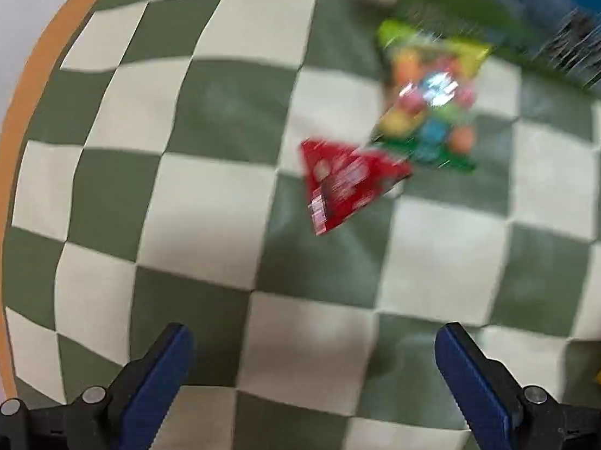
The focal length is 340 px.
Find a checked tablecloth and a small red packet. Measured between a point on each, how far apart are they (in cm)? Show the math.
Checked tablecloth: at (202, 210), depth ≈ 20.2 cm
Small red packet: at (342, 180), depth ≈ 19.6 cm
Offset across the image ≈ 8.8 cm
Depth offset = 20.2 - 19.6 = 0.6 cm
Distance = sqrt(offset across the image^2 + depth offset^2) = sqrt(8.8^2 + 0.6^2) = 8.8 cm
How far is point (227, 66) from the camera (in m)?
0.20
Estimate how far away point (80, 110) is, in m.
0.22
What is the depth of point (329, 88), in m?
0.20
